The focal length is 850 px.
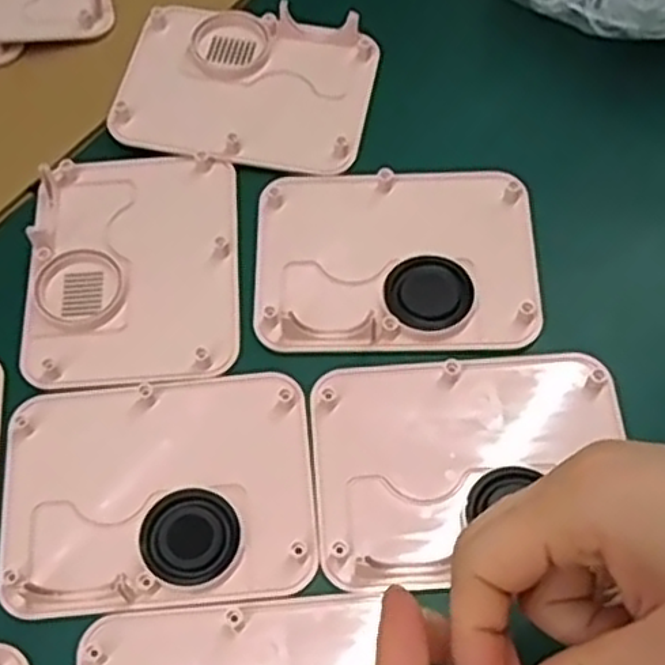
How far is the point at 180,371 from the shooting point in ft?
1.21

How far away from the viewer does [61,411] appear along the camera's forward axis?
35.8cm

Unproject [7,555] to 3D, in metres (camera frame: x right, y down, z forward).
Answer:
(-0.128, 0.088, 0.322)

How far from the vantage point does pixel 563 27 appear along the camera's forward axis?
456 mm

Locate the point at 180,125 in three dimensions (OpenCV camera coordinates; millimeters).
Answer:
(-77, -103, 436)

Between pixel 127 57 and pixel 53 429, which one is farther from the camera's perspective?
pixel 127 57

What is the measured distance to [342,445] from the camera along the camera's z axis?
347 millimetres

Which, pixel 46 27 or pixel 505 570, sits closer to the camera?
pixel 505 570

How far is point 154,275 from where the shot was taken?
0.40m

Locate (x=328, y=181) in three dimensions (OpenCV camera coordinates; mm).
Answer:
(-2, -72, 421)

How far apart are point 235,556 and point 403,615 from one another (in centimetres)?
10.2

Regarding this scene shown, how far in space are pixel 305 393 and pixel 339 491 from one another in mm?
46

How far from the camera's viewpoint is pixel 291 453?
1.128 feet

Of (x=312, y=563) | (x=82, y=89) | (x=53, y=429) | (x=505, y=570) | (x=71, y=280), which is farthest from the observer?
(x=82, y=89)

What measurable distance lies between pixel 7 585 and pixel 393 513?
0.15 m

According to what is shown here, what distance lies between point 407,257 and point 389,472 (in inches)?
4.12

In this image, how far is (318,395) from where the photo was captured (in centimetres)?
35.6

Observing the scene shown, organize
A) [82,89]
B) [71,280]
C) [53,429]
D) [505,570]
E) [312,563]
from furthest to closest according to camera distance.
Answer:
[82,89], [71,280], [53,429], [312,563], [505,570]

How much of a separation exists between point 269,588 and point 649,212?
0.835ft

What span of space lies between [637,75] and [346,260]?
0.18 m

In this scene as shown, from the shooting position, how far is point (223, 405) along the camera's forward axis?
35.8 cm

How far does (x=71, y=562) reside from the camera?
32.0 centimetres
